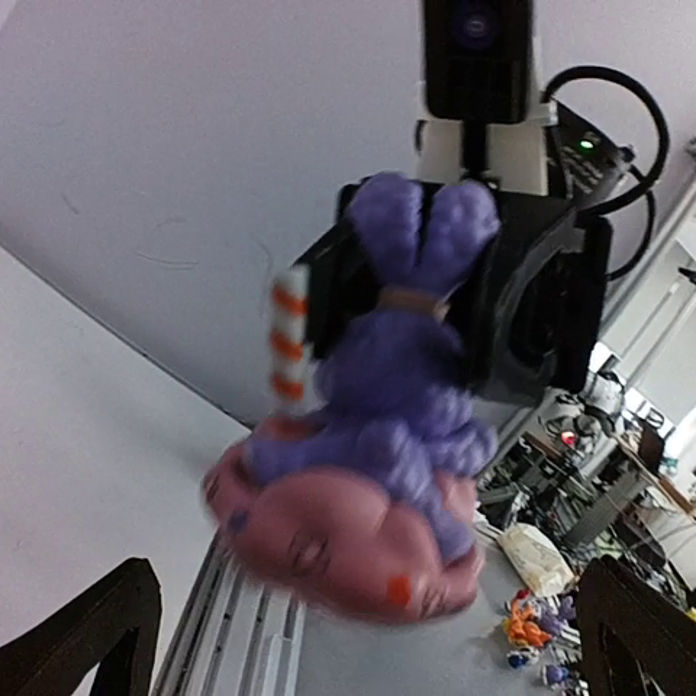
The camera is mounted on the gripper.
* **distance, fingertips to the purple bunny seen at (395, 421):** 38 millimetres.
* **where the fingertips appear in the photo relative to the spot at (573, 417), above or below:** Below.
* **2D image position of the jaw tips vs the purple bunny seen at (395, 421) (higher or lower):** Lower.
